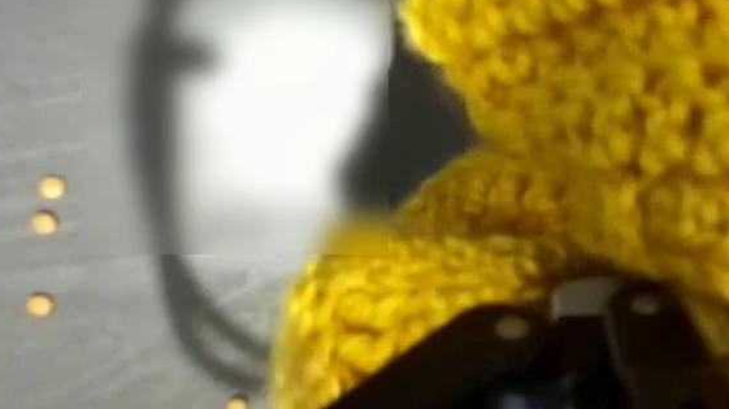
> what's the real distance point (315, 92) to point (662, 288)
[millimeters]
roughly 148 millimeters
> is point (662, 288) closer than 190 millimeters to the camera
yes
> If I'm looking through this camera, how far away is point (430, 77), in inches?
roughly 10.1 inches
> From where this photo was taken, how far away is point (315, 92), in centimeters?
roughly 26.0 centimeters
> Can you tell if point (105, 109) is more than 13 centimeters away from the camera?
yes
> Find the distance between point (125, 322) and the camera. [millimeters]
roughly 283 millimeters
